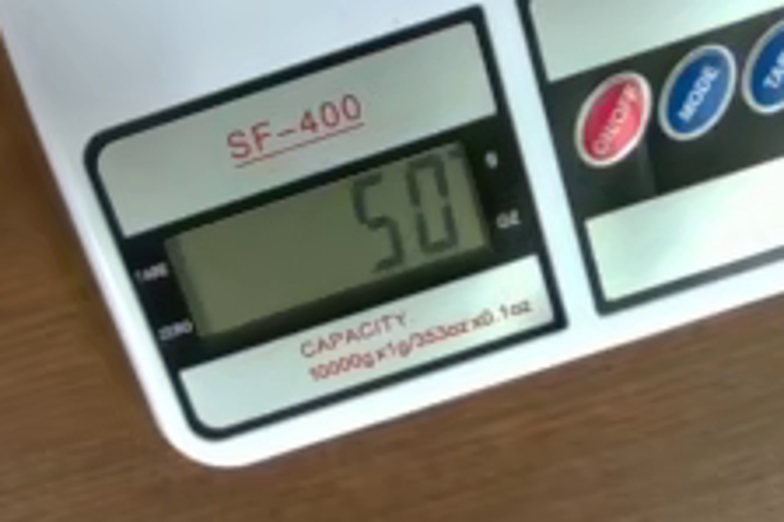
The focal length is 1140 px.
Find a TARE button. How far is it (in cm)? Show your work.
Position in the image: (610, 120)
Opposite edges: (592, 162), (636, 74)
Span in pixels = √((636 − 592)² + (162 − 74)²) = 98 px
Actual span ≈ 1.6 cm
Depth = focal length × actual span / span in pixels = 1140 × 1.6 / 98 = 18.6 cm
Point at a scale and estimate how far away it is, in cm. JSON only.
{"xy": [502, 61], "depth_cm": 18.3}
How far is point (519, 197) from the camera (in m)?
0.190
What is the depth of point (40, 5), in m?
0.177
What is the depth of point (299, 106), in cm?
18.3
